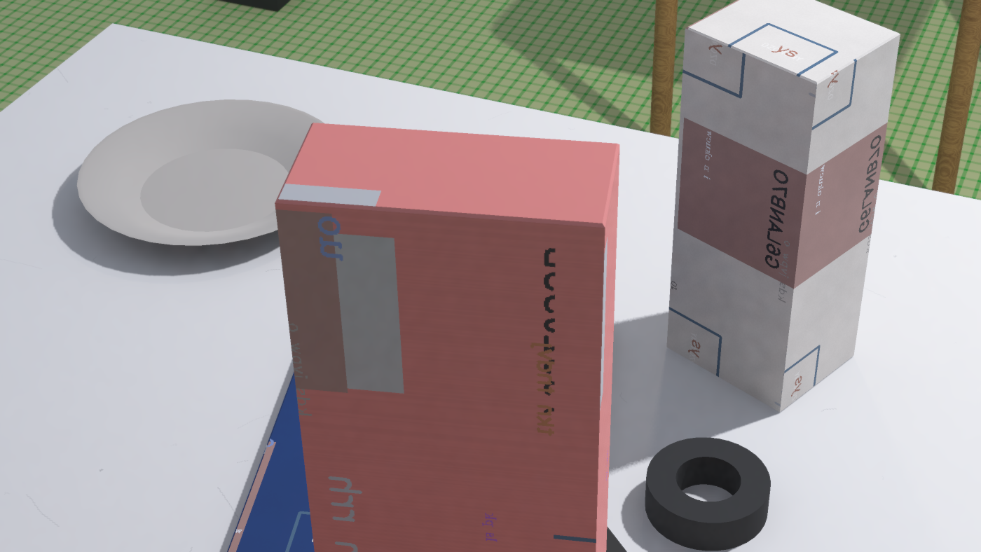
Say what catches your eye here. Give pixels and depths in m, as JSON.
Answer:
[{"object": "box", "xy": [776, 190], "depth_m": 0.820}]

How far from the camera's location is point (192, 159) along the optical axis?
3.597 feet

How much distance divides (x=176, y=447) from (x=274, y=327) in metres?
0.11

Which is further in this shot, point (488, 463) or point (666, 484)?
point (666, 484)

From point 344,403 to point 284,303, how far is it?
19.73 inches

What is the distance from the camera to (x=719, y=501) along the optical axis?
81.2cm

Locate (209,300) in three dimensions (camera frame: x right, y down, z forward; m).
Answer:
(-0.164, 0.015, 0.980)

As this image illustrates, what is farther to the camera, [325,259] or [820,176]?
[820,176]

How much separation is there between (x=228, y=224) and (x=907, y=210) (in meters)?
0.42

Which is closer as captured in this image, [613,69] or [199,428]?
[199,428]

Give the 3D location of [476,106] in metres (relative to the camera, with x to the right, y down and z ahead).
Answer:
(-0.010, -0.116, 1.152)

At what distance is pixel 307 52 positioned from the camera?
2510 mm

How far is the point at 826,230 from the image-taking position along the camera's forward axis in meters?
0.84

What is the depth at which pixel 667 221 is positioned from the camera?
3.401ft

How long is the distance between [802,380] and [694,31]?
0.20 metres

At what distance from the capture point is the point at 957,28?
8.313ft

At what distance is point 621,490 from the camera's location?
84.6cm

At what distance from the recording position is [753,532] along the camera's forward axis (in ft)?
2.67
